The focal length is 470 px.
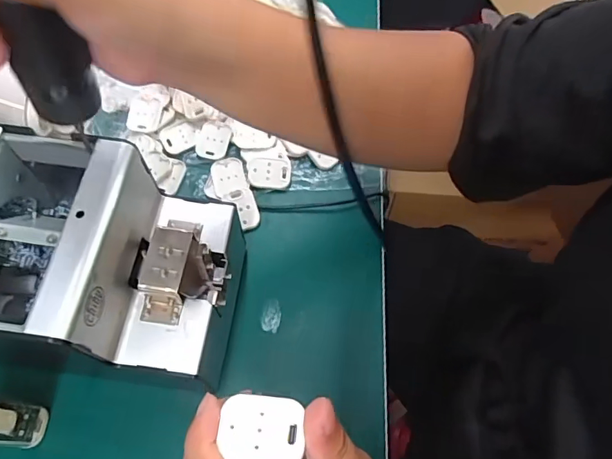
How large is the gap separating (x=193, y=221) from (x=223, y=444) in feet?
0.558

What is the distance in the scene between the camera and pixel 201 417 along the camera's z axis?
210 mm

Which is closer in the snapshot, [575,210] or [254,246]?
[575,210]

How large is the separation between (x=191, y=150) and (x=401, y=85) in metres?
0.238

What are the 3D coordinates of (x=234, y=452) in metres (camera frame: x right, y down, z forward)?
(-0.031, 0.098, 0.203)

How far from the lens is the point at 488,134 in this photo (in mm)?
295

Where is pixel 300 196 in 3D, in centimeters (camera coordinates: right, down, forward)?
(-0.5, -3.0, 43.1)

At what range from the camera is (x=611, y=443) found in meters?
0.227

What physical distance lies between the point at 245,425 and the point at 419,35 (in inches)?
10.09

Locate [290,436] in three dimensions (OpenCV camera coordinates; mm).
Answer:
(-7, 92, 207)

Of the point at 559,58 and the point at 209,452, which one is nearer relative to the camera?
the point at 209,452

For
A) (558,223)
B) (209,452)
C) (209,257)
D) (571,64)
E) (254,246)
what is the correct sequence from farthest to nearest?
(254,246), (209,257), (558,223), (571,64), (209,452)

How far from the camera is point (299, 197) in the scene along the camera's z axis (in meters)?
0.431

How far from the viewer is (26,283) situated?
34.3cm

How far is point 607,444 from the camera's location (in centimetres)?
22.9

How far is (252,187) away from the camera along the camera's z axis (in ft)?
1.410

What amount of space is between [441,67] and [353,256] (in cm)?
17.7

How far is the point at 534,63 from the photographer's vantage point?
26.4 cm

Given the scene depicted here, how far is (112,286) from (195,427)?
0.140 m

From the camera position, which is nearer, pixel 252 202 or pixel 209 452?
pixel 209 452

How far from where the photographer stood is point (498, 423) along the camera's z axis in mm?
317

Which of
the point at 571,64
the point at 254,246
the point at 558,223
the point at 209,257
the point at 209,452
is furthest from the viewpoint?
the point at 254,246
